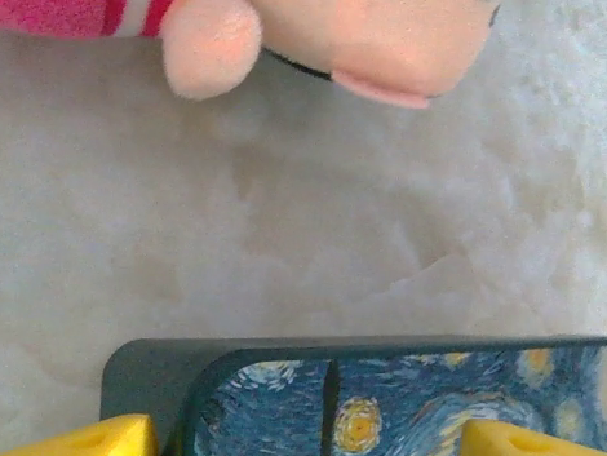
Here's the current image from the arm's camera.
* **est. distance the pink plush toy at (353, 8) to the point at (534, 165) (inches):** 7.6
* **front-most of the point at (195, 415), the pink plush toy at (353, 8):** point at (195, 415)
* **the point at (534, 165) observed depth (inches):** 11.5
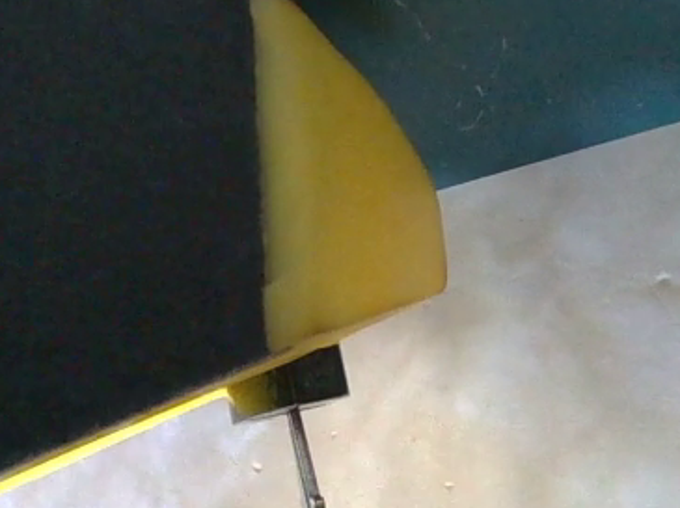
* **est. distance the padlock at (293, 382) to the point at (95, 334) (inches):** 1.1
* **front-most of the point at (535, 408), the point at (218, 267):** point at (218, 267)
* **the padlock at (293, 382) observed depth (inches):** 3.2
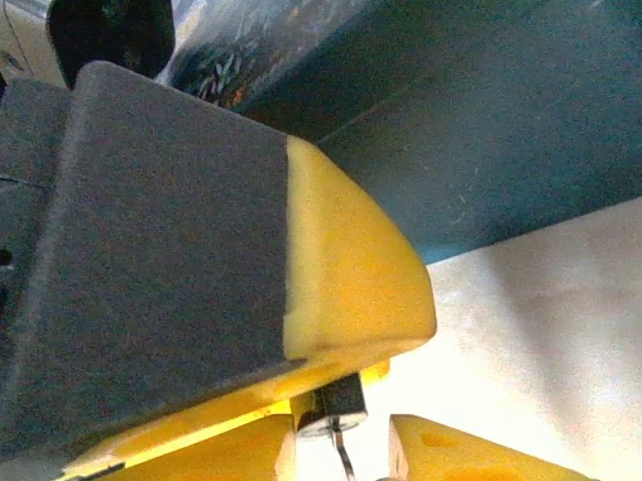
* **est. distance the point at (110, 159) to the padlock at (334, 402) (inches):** 2.1
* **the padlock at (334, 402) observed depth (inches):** 3.5
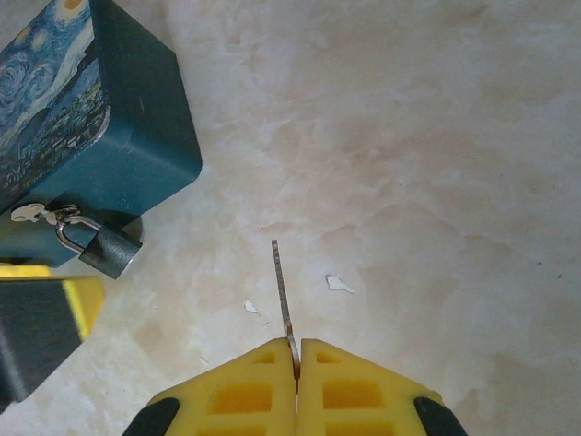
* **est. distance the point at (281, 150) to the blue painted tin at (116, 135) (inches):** 3.5
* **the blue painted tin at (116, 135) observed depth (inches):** 7.2
